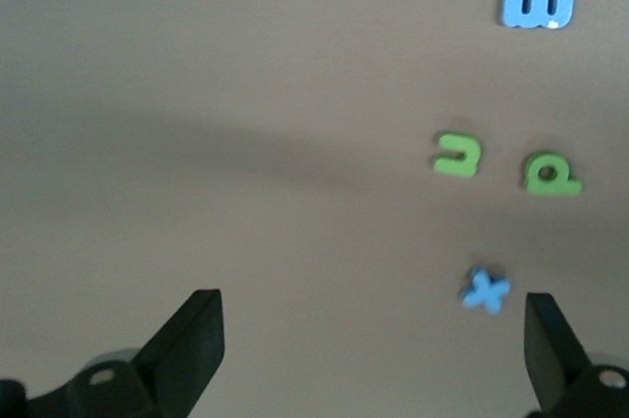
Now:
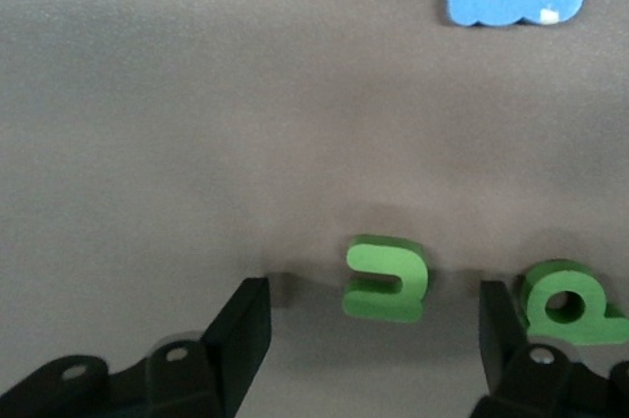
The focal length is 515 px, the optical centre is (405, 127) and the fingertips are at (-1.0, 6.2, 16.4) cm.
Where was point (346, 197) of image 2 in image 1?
[439, 111]
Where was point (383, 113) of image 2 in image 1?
[462, 68]
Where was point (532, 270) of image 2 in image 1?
[533, 154]
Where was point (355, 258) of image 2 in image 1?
[443, 142]
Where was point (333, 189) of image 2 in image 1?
[434, 105]
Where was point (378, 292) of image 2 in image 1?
[453, 160]
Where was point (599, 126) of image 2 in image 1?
[573, 82]
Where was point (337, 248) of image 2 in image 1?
[433, 136]
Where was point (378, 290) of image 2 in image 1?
[453, 159]
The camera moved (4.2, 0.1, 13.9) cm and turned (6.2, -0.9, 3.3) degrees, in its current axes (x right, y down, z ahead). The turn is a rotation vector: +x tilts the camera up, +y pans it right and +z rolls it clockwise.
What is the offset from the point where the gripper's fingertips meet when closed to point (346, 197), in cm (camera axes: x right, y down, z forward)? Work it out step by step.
Same point in image 1: (439, 111)
Lens distortion: small
With the camera's turn undone = (439, 111) rotated by (-6.2, 0.9, -3.3) degrees = (448, 165)
Shift in x = 448 − 346 = 102 px
Pixels from centre = 448 − 405 = 43 px
Depth = (focal length × move right − pixels from centre × move ahead) ÷ shift = (515 × 4.2 − 43 × 13.9) ÷ 102 = (2163 − 597.7) ÷ 102 = 1565.3 ÷ 102 = 15.3 cm
Right of the camera = (x − centre x) × depth ÷ focal length = (346 − 405) × 15.3 ÷ 515 = -1.8 cm
Down from the camera = (y − centre y) × depth ÷ focal length = (197 − 127) × 15.3 ÷ 515 = 2.1 cm
From the fingertips = (right, down, depth) − fingertips = (-1.8, 2.1, 15.3) − (-1.0, 6.2, 16.4) = (-0.8, -4.1, -1.1) cm
Between the fingers? no
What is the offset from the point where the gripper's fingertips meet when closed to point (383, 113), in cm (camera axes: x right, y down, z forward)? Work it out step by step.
Same point in image 1: (462, 68)
Lens distortion: small
With the camera's turn undone = (462, 68) rotated by (-6.2, 0.9, -3.3) degrees = (468, 121)
Shift in x = 468 − 383 = 85 px
Pixels from centre = 468 − 405 = 63 px
Depth = (focal length × move right − pixels from centre × move ahead) ÷ shift = (515 × 4.2 − 63 × 13.9) ÷ 85 = (2163 − 875.7) ÷ 85 = 1287.3 ÷ 85 = 15.1 cm
Right of the camera = (x − centre x) × depth ÷ focal length = (383 − 405) × 15.1 ÷ 515 = -0.6 cm
Down from the camera = (y − centre y) × depth ÷ focal length = (113 − 127) × 15.1 ÷ 515 = -0.4 cm
From the fingertips = (right, down, depth) − fingertips = (-0.6, -0.4, 15.1) − (-1.0, 6.2, 16.4) = (0.4, -6.6, -1.3) cm
Between the fingers? no
